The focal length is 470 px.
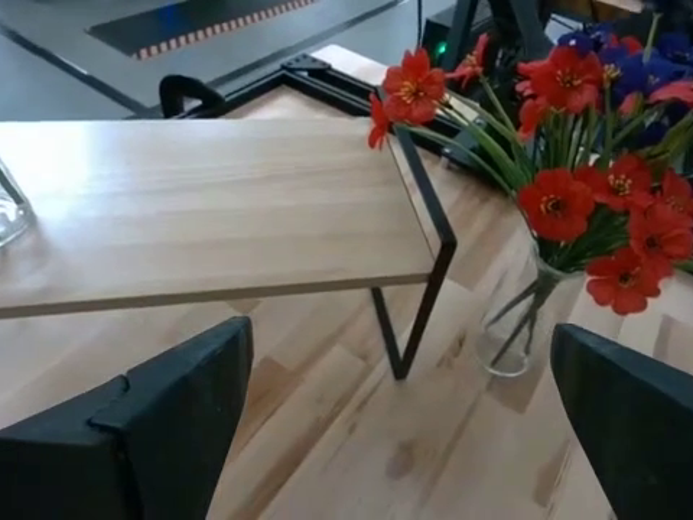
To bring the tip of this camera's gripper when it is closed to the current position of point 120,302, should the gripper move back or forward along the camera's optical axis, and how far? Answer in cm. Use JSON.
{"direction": "forward", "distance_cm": 17.6}

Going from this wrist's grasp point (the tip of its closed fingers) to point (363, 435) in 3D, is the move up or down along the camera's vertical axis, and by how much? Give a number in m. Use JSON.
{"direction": "down", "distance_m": 0.127}

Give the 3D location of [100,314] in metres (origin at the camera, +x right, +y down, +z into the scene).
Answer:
(-0.232, 0.051, 0.448)

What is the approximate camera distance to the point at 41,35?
262.2cm

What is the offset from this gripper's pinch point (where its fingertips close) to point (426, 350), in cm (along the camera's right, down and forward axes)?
(6.3, 6.8, 34.2)

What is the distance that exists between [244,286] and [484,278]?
0.315 meters

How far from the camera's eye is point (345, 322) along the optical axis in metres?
0.464

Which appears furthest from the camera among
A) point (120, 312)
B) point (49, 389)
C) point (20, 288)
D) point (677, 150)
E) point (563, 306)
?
point (563, 306)

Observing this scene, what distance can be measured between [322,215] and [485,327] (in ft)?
0.752

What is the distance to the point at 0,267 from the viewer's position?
0.289 metres

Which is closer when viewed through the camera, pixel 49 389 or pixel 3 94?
pixel 49 389

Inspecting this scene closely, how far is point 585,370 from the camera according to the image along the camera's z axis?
0.090 metres

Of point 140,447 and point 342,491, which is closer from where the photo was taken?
point 140,447

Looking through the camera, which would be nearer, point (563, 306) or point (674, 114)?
point (674, 114)

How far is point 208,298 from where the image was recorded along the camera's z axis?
0.296 m

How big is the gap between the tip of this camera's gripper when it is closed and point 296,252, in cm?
21.8

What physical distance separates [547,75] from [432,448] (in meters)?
0.294

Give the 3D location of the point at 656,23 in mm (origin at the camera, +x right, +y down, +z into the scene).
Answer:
(223, -170, 324)

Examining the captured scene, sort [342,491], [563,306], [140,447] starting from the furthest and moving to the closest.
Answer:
[563,306]
[342,491]
[140,447]

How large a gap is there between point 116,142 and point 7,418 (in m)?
0.234

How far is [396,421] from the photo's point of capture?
15.73 inches

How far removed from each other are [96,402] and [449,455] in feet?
1.201

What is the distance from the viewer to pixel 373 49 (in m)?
2.880

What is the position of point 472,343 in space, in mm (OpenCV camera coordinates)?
(126, 83, 460)

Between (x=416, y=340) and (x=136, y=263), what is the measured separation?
0.212 metres

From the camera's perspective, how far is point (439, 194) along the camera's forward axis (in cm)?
61.7

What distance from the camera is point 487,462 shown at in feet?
1.246
